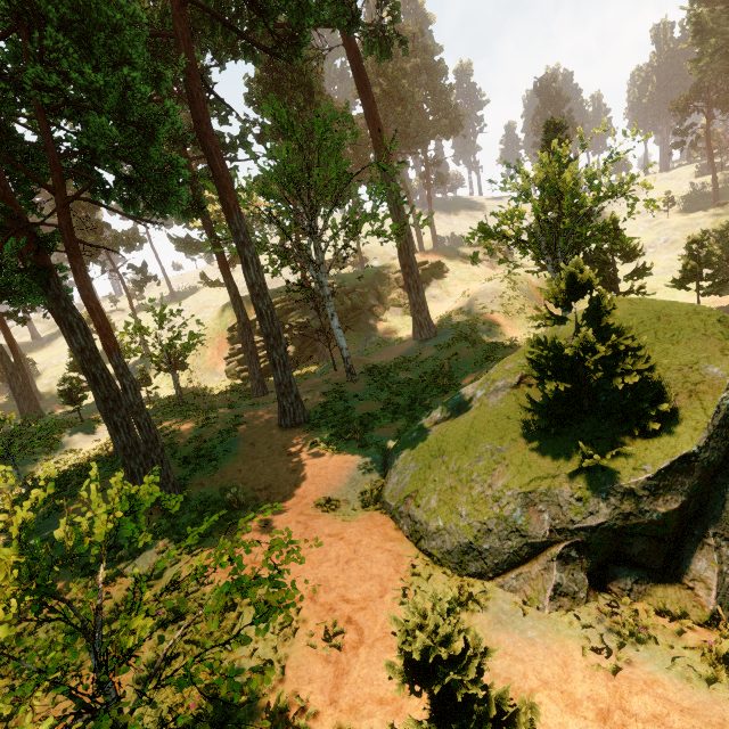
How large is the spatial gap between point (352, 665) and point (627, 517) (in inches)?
241

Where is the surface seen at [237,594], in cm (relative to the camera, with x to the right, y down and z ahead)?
(-164, 297, 471)

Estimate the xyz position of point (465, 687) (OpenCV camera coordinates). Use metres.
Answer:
(1.03, 3.31, 3.74)

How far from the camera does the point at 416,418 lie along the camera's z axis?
1700 centimetres

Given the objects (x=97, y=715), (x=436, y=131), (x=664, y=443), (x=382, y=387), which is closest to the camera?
(x=97, y=715)

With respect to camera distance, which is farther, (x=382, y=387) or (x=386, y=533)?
(x=382, y=387)

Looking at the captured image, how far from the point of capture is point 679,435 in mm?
7301

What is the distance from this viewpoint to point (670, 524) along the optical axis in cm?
704

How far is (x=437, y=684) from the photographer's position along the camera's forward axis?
4094 millimetres

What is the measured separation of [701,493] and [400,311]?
118 feet

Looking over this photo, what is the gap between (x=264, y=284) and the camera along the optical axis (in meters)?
17.6

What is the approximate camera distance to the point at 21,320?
29766 millimetres

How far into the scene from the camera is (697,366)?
8.16 m

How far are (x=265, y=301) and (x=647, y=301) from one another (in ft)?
48.7

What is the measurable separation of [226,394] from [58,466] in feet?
35.8

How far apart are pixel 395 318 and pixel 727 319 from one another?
33.2 metres

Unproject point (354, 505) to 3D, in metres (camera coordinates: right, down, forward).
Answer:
(-0.32, 4.67, 12.11)

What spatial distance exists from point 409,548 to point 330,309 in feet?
55.0

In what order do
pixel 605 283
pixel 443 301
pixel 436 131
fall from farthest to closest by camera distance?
pixel 436 131 → pixel 443 301 → pixel 605 283

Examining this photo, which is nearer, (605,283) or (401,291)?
(605,283)

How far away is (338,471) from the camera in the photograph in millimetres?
13594

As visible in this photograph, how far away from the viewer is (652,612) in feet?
22.5

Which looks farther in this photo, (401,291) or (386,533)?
(401,291)
